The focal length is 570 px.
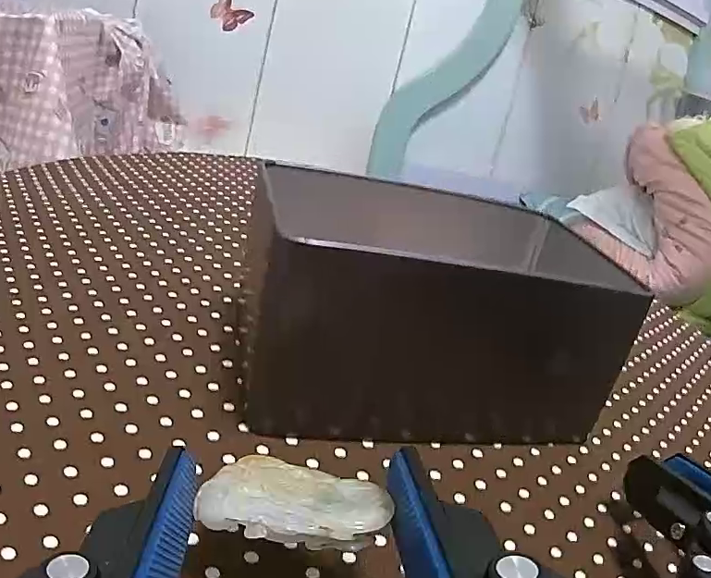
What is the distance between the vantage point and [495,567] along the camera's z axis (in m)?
0.074

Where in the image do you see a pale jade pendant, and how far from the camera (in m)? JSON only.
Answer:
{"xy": [293, 514], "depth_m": 0.111}

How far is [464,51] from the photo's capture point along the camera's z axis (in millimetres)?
1604

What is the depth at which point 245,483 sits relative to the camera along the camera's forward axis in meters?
0.117

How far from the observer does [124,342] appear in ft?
0.676

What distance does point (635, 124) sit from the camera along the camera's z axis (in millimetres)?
1823

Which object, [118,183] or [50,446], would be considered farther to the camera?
[118,183]

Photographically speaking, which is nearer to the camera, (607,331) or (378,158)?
(607,331)

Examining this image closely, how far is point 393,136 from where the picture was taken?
1.675 meters

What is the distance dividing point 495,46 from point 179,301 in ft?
5.370

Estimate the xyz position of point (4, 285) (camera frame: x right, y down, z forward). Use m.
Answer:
(-0.157, -0.003, 0.221)

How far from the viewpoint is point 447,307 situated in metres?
0.168

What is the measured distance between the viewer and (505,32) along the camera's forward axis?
159.0cm

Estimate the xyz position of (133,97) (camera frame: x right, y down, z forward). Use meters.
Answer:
(-0.496, -0.445, 1.178)

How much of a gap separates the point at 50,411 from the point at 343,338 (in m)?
0.097

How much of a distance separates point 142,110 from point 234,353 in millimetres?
1179

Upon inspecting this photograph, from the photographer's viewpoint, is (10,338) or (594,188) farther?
(594,188)

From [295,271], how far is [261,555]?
0.077 meters
